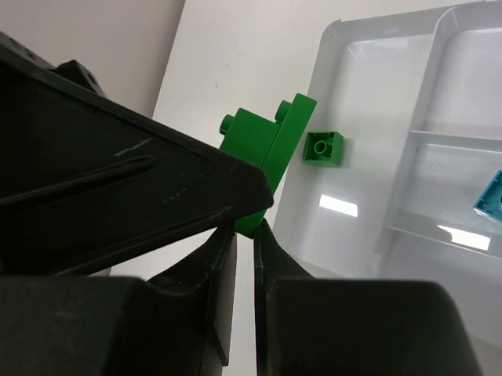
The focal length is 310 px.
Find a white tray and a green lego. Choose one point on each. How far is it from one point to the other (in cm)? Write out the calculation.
White tray: at (406, 84), depth ≈ 28.8 cm
Green lego: at (323, 145), depth ≈ 31.7 cm
Offset in the image plane ≈ 9.1 cm
Depth offset = 31.7 - 28.8 = 2.9 cm
Straight-line distance = √(offset in the image plane² + depth offset²) = √(9.1² + 2.9²) = 9.6 cm
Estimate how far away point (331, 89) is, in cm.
33.6
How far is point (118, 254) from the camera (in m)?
0.084
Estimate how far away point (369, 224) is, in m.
0.288
